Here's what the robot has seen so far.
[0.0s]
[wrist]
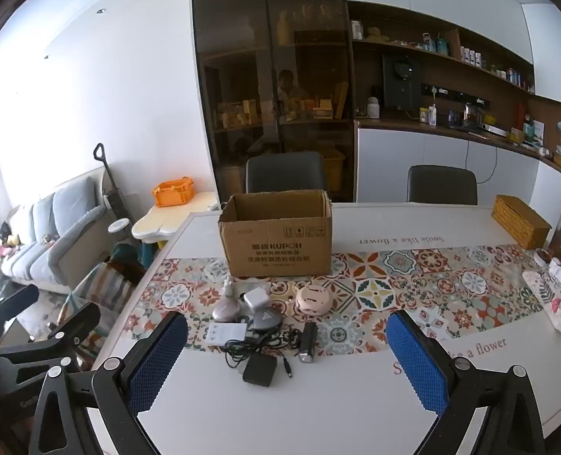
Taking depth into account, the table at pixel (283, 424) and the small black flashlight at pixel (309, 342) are 142 mm apart.
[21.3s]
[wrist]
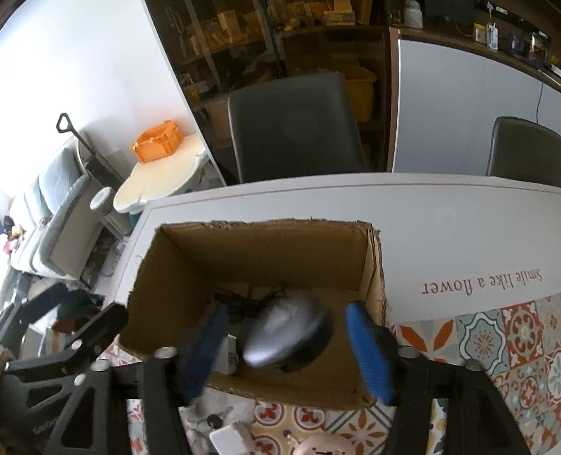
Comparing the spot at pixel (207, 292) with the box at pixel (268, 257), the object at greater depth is the spot at pixel (207, 292).
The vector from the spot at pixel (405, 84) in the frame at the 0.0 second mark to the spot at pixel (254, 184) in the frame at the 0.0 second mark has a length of 1193 mm.
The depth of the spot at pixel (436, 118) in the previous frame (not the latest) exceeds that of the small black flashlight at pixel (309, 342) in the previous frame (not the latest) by 844 mm.
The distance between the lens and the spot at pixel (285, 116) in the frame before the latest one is 1264 mm.
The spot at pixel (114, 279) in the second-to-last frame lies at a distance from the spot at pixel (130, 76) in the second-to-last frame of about 1757 mm.
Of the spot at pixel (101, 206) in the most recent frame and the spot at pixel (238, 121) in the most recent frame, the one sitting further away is the spot at pixel (101, 206) in the most recent frame.
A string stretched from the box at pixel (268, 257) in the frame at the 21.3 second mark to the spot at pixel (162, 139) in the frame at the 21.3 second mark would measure 1242 mm.
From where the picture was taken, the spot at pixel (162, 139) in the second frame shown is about 1172 mm away.
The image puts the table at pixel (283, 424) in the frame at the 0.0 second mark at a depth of 259 mm.
